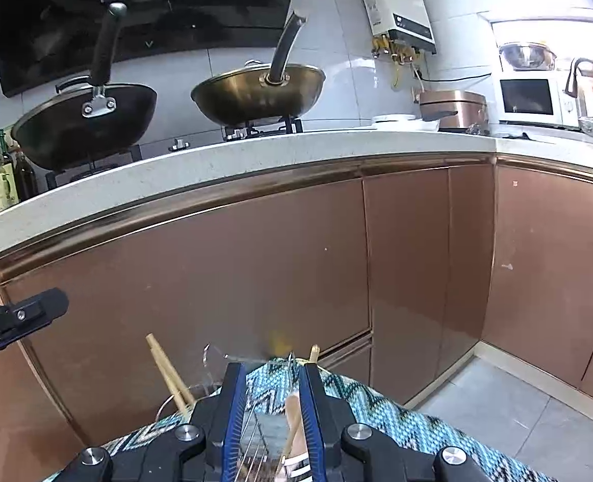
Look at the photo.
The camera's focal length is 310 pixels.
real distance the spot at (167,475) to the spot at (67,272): 34.9 cm.
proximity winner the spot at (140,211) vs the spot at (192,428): The spot at (192,428).
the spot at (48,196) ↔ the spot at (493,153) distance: 104.2 cm.
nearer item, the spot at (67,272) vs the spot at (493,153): The spot at (67,272).
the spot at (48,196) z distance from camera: 27.2 cm.
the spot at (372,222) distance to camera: 55.4 cm.
